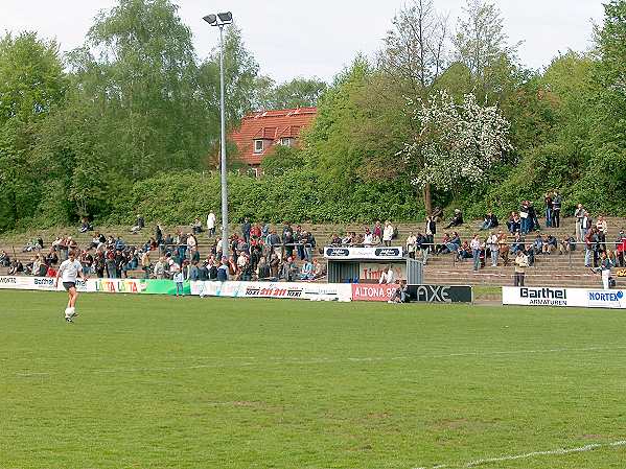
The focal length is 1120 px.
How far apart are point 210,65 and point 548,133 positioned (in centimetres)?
2669

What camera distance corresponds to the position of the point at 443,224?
58691 mm

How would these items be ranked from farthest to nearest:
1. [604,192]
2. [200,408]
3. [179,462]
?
[604,192] > [200,408] > [179,462]

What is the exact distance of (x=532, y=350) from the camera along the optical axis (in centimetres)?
2136

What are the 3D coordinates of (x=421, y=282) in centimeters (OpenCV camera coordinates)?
(458, 203, 4706)

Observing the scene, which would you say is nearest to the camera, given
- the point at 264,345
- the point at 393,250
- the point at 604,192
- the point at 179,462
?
the point at 179,462

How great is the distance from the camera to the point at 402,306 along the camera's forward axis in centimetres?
3931

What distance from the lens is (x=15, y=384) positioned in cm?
1552

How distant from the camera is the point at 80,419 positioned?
41.4 ft

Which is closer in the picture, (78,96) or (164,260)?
(164,260)

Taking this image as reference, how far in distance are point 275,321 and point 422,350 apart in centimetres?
970

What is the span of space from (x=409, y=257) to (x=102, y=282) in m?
15.7

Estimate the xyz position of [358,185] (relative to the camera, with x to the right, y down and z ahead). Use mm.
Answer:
(2681, -2864, 65064)

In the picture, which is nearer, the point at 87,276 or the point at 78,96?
the point at 87,276

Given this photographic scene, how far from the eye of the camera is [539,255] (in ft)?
157

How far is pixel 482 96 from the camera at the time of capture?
63.3 m

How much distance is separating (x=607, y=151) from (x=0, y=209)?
147 feet

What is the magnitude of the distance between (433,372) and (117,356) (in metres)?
5.77

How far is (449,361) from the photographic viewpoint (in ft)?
62.2

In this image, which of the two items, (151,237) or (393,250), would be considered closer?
(393,250)

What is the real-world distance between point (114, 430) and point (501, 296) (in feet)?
105

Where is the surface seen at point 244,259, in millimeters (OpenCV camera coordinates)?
(-3185, 1158, 51530)

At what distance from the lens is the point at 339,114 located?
6963 centimetres
